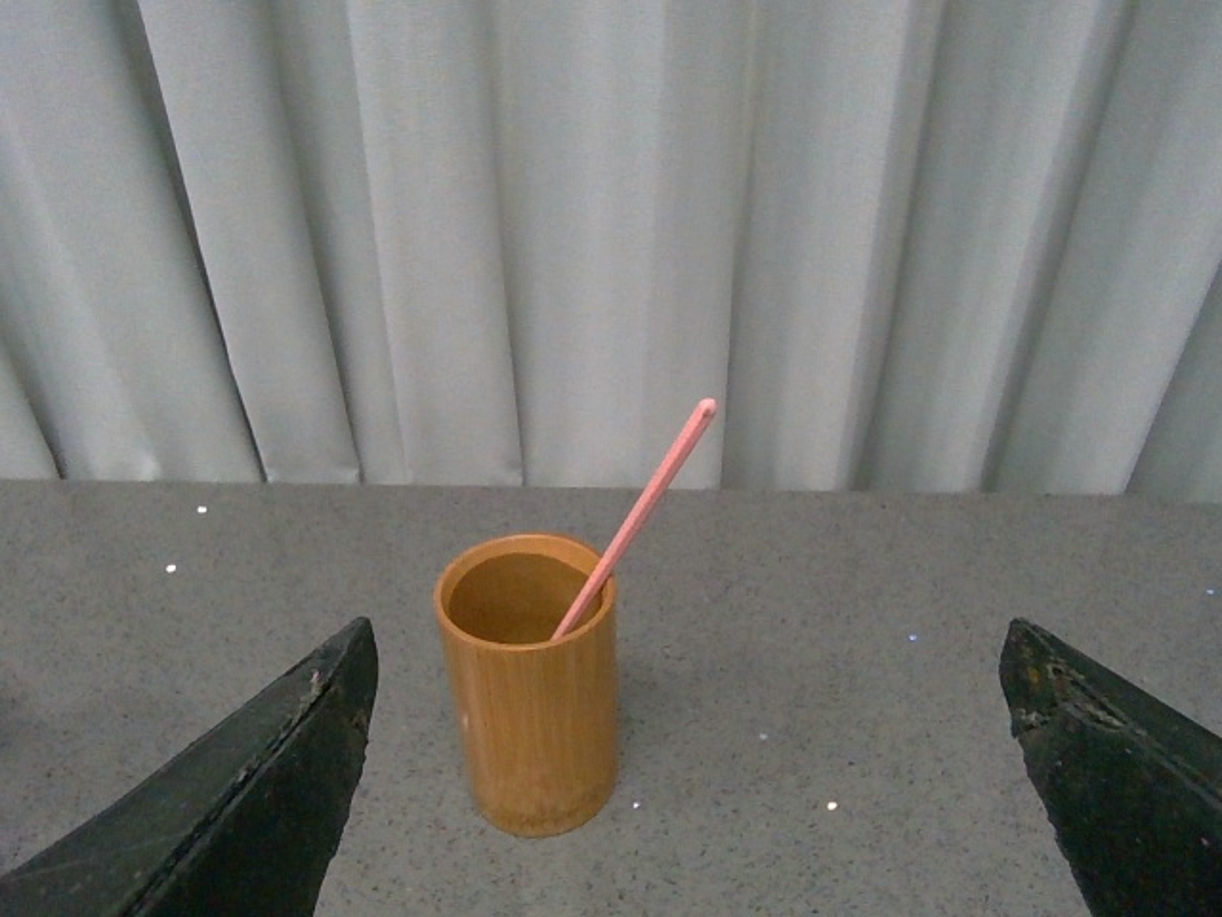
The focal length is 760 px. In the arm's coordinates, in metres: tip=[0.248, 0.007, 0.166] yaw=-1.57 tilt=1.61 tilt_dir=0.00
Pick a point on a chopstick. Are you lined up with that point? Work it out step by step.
Chopstick: at (640, 512)
Spot straight below the gripper: below the picture
Offset right in the picture ~ 0.001 m
Offset up in the picture ~ 0.181 m
Picture right, in the arm's axes = (cos(yaw), sin(yaw)) = (cos(-1.57), sin(-1.57)) = (0.001, -1.000)
Picture up, in the arm's axes = (-sin(yaw), cos(yaw)) = (1.000, 0.001)
Move = offset right * picture right + offset up * picture up = 0.001 * (0.001, -1.000) + 0.181 * (1.000, 0.001) = (0.181, -0.001) m
New position = tip + move = (0.248, 0.007) + (0.181, -0.001) = (0.429, 0.006) m
Length of the move = sqrt(0.181**2 + (-0.001)**2) = 0.181 m
Lined up (within 0.02 m)? 0.181 >= 0.02, so no
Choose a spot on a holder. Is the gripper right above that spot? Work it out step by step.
Holder: at (529, 684)
Spot straight below the gripper: below the picture
Offset right in the picture ~ -0.047 m
Offset up in the picture ~ 0.161 m
Picture right, in the arm's axes = (cos(yaw), sin(yaw)) = (cos(-1.57), sin(-1.57)) = (0.001, -1.000)
Picture up, in the arm's axes = (-sin(yaw), cos(yaw)) = (1.000, 0.001)
Move = offset right * picture right + offset up * picture up = -0.047 * (0.001, -1.000) + 0.161 * (1.000, 0.001) = (0.161, 0.047) m
New position = tip + move = (0.248, 0.007) + (0.161, 0.047) = (0.409, 0.054) m
Length of the move = sqrt(0.161**2 + 0.047**2) = 0.168 m
Lined up (within 0.02 m)? 0.168 >= 0.02, so no
